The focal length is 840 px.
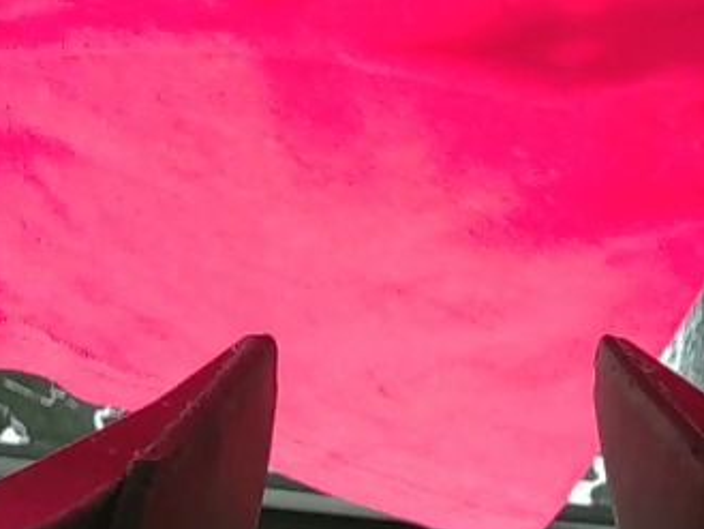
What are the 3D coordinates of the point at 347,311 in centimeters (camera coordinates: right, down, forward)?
(-0.1, 1.2, 22.7)

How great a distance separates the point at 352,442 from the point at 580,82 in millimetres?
146

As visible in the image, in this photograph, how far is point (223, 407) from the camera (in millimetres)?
117

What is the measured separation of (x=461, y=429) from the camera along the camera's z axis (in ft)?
0.81

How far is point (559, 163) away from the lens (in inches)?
6.87

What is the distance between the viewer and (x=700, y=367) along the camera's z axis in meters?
0.21

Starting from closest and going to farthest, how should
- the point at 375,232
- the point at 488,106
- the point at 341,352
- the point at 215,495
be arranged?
1. the point at 215,495
2. the point at 488,106
3. the point at 375,232
4. the point at 341,352

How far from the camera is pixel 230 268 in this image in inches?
8.98

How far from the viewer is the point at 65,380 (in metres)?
0.28

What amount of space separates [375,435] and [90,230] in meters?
0.10

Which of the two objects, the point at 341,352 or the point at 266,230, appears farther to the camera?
the point at 341,352

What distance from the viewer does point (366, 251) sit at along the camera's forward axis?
0.21 meters

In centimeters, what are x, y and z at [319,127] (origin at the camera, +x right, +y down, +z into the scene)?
(-0.7, -3.1, 18.9)

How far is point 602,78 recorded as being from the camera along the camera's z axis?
15.9 cm

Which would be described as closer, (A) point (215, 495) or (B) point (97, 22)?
(A) point (215, 495)

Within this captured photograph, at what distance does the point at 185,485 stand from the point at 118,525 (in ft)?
0.06

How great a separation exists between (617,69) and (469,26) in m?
0.03
